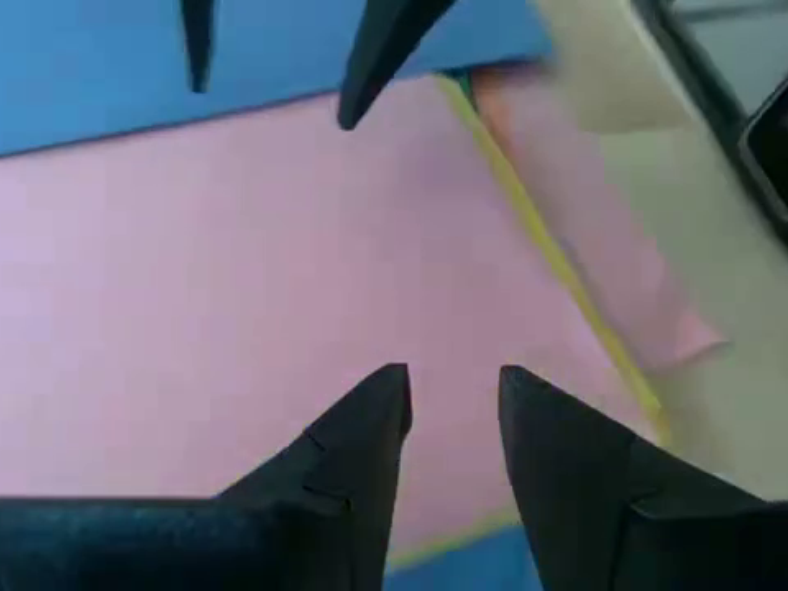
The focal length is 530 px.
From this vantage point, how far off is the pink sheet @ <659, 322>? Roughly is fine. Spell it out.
seventeen centimetres
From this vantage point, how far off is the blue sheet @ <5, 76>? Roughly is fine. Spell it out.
twenty-two centimetres
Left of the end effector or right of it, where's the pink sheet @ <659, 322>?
right
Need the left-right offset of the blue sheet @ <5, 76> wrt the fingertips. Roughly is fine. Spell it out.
left: eighteen centimetres
